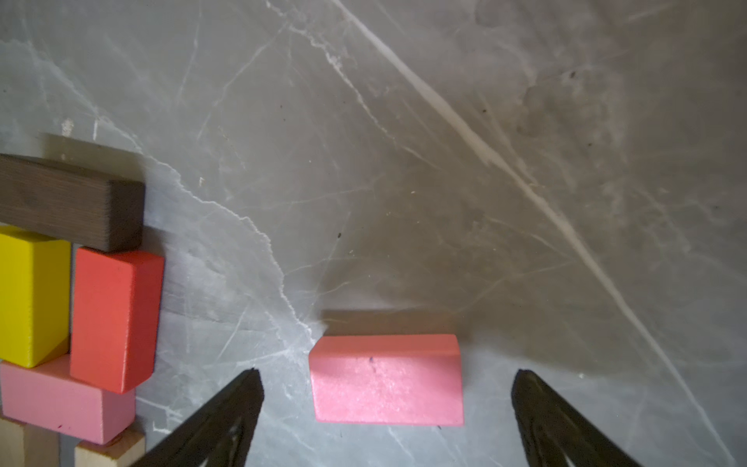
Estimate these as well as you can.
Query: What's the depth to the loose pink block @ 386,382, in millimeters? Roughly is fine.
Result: 103 millimetres
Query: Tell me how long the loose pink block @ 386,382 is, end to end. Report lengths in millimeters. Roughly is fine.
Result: 60 millimetres
